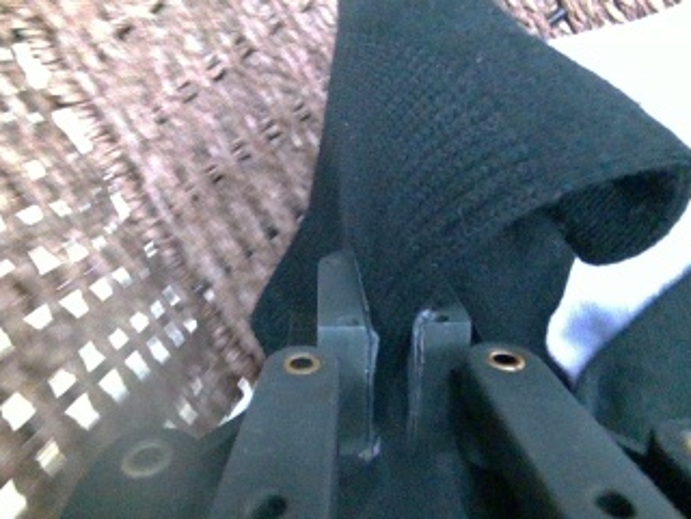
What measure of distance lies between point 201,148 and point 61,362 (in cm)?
7.8

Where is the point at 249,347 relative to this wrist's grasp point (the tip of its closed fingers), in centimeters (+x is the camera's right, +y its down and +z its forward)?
(-3.9, 2.4, 5.2)

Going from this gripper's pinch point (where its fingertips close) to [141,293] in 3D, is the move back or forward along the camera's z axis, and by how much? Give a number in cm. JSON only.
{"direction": "forward", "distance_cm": 2.2}

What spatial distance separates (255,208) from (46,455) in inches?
3.50

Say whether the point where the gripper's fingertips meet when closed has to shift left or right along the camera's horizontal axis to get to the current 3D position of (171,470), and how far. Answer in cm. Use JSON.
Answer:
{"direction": "left", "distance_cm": 2.7}

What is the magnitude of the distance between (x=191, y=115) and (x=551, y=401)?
0.129 metres

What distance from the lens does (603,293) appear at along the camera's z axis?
109 millimetres

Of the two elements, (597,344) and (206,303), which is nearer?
(597,344)

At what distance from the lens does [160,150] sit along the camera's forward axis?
0.149m

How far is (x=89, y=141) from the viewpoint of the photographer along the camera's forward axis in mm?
149

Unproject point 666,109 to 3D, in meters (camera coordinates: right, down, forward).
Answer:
(0.083, -0.039, 0.123)

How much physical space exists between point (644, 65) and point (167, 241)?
14.8 cm

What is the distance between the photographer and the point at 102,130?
0.487 ft

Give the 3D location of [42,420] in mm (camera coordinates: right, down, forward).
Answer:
(-58, 31, 87)

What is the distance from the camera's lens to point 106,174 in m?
0.150

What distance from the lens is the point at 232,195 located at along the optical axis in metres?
0.151

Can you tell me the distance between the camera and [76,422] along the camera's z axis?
0.297 feet

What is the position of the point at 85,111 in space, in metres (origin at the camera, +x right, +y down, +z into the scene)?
(-0.083, -0.047, 0.147)

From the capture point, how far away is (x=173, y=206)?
0.154 m

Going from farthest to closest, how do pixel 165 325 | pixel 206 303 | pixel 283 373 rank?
pixel 206 303 → pixel 165 325 → pixel 283 373

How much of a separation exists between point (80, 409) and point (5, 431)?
14 millimetres

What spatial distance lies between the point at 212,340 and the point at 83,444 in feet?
0.222

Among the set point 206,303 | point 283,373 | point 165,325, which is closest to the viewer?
point 283,373

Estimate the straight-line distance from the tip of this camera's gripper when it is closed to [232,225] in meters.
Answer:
0.062

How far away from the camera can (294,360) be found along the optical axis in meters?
0.074

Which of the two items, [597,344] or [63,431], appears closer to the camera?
[63,431]

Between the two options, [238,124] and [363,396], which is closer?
[363,396]
